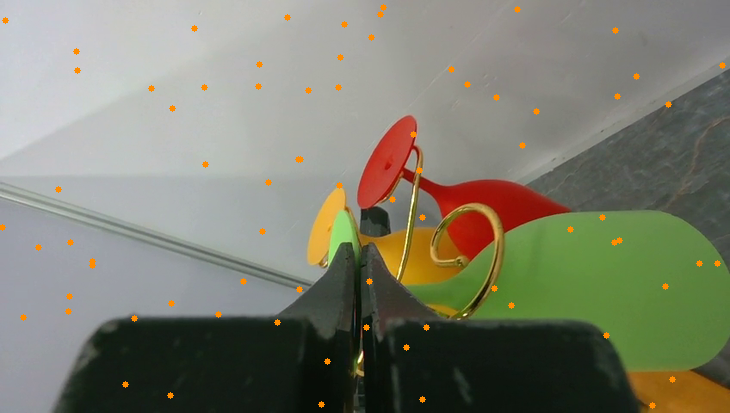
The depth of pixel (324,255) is 31.8 centimetres.
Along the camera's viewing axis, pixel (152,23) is 48.0 centimetres out.
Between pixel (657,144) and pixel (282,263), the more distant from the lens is pixel (282,263).
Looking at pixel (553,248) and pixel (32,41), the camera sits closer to pixel (553,248).
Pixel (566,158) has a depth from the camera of 55.8 centimetres.
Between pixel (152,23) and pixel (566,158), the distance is 60.8 centimetres.
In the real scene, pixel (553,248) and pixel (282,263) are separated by 95.0 centimetres, point to point.
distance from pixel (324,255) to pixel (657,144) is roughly 42.6 centimetres
